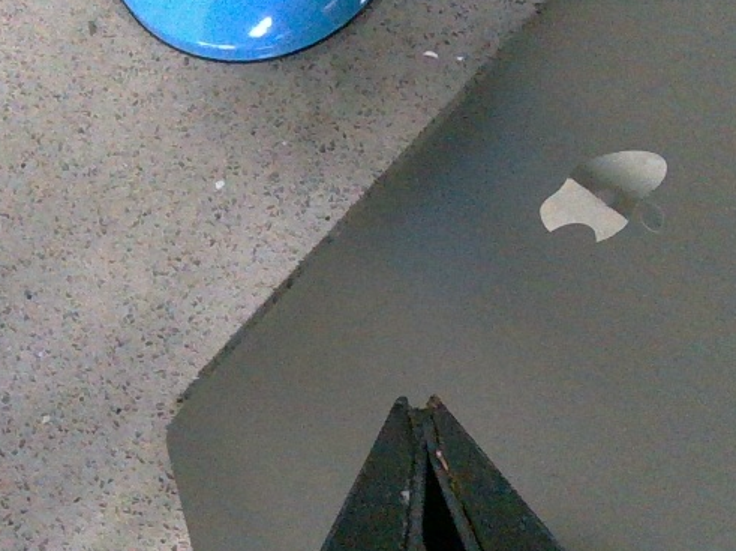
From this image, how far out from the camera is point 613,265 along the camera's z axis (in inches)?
8.84

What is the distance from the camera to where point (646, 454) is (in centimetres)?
20.5

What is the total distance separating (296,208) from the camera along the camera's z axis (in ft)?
0.829

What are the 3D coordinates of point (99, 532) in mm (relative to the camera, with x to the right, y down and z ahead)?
(-107, 102, 231)

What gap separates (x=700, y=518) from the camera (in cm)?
19.8

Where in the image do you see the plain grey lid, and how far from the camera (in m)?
(657, 421), 0.207 m

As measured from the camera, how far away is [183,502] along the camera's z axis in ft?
0.748

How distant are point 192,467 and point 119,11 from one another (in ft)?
0.695

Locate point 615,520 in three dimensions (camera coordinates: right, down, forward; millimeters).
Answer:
(84, 83, 202)

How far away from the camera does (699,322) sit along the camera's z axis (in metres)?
0.214

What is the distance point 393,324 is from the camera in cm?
23.3

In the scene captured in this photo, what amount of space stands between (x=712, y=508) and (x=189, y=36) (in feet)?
0.899

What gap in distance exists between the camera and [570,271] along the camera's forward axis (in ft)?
0.744

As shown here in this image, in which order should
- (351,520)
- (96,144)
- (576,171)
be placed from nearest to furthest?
(351,520) < (576,171) < (96,144)

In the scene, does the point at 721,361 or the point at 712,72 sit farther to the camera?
the point at 712,72

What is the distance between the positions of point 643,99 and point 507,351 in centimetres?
11.5

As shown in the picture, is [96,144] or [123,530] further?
[96,144]

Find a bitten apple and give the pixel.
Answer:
(604, 196)

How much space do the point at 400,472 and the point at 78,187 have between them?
0.237 metres
